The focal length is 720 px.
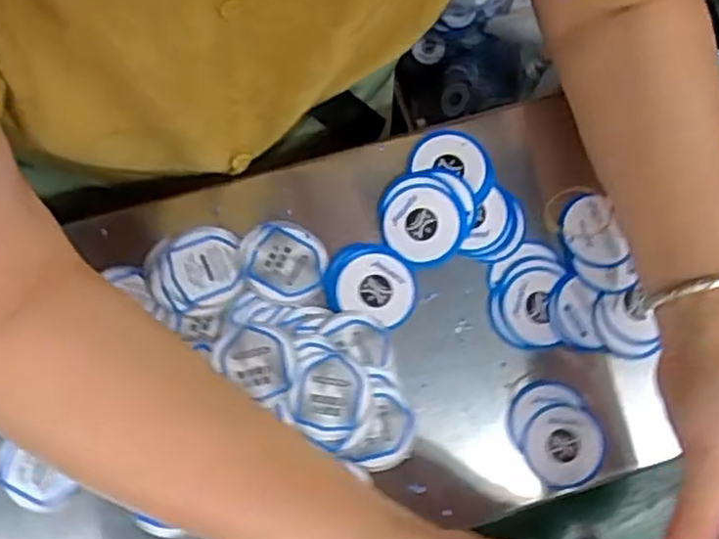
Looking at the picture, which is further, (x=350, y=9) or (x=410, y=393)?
(x=410, y=393)

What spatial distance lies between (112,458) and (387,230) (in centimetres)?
20.5

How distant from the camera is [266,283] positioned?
16.65 inches

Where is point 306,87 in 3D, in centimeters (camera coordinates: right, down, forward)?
(-2.8, -9.6, 38.4)

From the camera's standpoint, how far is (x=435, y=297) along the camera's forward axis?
1.419 feet

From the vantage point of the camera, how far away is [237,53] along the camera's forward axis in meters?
0.371

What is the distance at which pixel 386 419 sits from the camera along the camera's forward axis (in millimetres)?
415

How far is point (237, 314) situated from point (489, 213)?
16.1 centimetres

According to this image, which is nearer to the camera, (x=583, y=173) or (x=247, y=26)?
(x=247, y=26)

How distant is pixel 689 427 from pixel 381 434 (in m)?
0.169

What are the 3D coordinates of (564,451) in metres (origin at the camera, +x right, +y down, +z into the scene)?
(0.120, 0.106, 0.415)

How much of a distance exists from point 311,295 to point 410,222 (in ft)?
0.240

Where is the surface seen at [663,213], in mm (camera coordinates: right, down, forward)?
(152, -28, 354)

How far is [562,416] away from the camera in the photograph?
1.379ft

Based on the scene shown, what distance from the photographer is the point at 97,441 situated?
29.6 centimetres

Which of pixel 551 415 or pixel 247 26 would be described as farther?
pixel 551 415

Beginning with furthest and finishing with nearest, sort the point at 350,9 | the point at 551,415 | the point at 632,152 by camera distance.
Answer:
the point at 551,415 → the point at 632,152 → the point at 350,9

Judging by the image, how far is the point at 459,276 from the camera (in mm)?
434

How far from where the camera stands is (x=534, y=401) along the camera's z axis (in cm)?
42.0

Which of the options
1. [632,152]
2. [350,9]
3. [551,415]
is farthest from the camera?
[551,415]

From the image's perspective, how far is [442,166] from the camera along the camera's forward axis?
436mm

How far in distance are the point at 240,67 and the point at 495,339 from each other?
0.690 feet

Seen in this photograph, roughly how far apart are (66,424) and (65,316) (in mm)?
43
